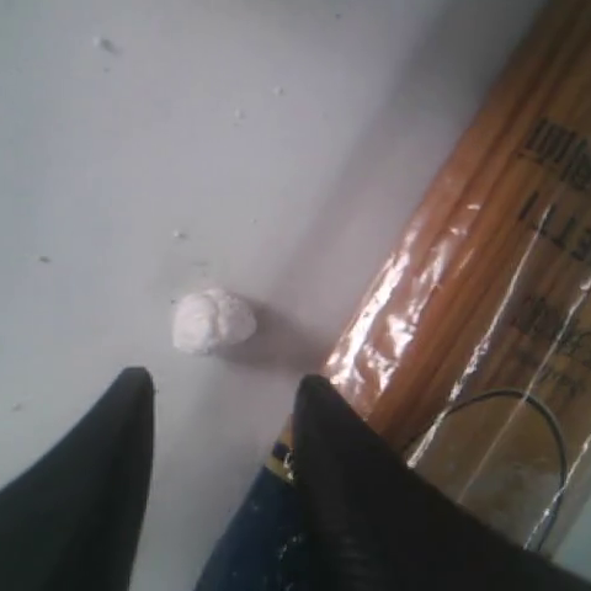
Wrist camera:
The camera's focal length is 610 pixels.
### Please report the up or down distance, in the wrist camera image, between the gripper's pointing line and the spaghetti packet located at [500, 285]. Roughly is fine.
Up by 21 millimetres

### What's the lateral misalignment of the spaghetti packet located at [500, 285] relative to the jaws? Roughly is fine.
Right by 61 millimetres

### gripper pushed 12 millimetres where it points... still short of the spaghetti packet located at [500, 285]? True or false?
True

